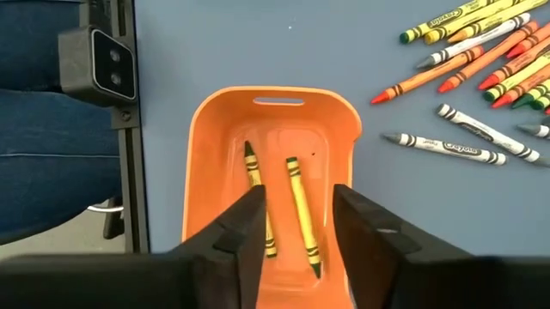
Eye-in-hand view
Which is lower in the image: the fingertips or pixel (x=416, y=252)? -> Pixel (x=416, y=252).
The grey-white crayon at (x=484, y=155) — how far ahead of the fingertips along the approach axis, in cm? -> 10.0 cm.
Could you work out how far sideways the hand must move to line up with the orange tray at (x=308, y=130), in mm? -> 15 mm right.
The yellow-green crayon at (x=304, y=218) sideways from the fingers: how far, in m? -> 0.011 m right.
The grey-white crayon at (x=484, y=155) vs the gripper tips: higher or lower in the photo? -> Higher.
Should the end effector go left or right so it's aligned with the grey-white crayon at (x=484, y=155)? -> Right.
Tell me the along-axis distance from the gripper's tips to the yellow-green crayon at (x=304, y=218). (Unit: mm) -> 86 mm.
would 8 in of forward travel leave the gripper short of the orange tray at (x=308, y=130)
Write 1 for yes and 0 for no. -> 0
